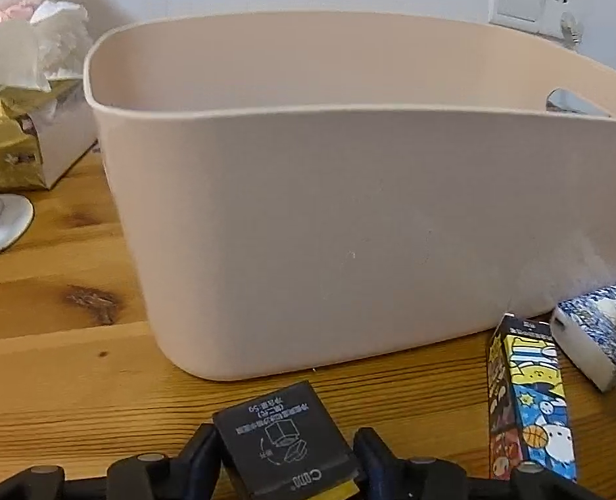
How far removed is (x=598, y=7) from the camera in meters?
0.61

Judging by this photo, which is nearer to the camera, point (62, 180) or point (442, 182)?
point (442, 182)

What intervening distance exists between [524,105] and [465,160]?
24.2 cm

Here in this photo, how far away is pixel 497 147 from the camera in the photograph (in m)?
0.14

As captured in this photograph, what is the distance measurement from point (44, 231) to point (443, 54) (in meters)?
0.30

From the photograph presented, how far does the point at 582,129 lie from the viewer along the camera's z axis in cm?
14.6

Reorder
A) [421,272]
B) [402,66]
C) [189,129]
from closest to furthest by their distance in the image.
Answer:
[189,129] < [421,272] < [402,66]

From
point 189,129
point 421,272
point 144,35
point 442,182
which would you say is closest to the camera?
point 189,129

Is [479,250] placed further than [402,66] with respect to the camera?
No

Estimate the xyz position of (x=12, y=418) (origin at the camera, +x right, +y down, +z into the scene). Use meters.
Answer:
(-0.125, 0.067, 0.171)

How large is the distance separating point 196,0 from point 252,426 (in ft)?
1.72

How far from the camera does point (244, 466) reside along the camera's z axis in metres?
0.12

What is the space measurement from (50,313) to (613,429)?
0.28 m

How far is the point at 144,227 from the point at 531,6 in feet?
2.21

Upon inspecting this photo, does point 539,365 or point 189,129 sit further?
point 539,365

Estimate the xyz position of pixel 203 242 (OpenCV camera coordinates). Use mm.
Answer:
(-30, -3, 140)

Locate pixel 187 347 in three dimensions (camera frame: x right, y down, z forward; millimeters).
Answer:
(-44, 35, 175)

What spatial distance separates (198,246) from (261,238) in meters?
0.02

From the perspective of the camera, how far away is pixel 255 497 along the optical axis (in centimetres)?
11.1

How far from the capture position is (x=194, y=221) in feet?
0.44

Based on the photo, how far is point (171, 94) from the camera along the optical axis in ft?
0.95

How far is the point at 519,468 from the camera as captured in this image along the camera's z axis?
90 mm

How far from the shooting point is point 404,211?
149mm
